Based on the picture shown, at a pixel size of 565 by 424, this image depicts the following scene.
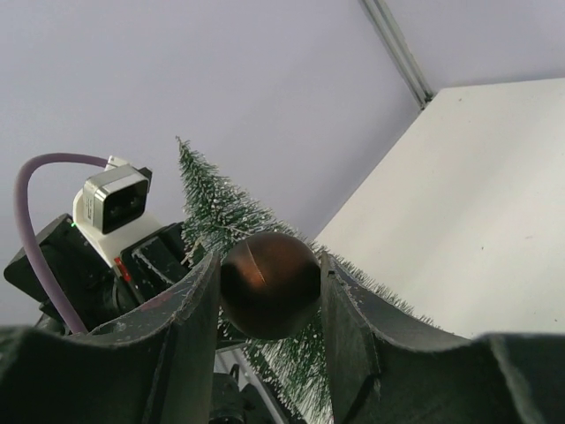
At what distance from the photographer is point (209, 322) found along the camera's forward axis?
79 mm

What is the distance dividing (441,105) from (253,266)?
30.29 inches

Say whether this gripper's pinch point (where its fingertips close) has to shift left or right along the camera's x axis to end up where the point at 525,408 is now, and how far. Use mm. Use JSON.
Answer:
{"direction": "right", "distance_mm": 25}

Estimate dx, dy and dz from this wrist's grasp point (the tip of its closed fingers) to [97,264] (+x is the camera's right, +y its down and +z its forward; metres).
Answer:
(-0.162, 0.024, 0.158)

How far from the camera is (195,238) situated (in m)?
0.233

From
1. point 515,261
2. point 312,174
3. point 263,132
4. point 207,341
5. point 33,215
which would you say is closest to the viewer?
point 207,341

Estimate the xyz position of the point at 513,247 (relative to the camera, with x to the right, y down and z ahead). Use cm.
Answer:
(30.6, 4.3, 45.3)

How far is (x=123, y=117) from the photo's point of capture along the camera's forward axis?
607mm

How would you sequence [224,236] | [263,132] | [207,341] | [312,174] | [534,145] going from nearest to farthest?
[207,341], [224,236], [534,145], [263,132], [312,174]

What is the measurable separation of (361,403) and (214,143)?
68.1 cm

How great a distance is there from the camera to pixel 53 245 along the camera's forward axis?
11.34 inches

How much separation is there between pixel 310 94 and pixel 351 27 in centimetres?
17.3

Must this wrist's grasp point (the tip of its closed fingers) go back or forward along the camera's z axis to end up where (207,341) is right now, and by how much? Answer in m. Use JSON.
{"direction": "back", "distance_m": 0.086}

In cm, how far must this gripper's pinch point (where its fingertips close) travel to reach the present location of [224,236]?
7.9

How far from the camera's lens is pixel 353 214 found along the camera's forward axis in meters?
0.719

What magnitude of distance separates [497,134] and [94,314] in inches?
25.92

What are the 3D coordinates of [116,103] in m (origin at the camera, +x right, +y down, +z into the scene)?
(-0.289, -0.193, 0.597)

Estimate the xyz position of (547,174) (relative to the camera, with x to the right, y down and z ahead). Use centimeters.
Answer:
(37.9, -5.8, 48.8)

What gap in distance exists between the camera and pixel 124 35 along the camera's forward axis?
57.7 centimetres

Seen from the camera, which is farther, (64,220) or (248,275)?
(64,220)

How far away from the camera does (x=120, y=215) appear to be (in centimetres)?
26.4

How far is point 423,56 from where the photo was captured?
2.542ft

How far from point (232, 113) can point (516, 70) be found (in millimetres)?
545

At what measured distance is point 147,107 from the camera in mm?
620

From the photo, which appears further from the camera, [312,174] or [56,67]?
[312,174]

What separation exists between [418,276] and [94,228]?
44.2 centimetres

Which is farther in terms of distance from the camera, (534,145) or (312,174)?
(312,174)
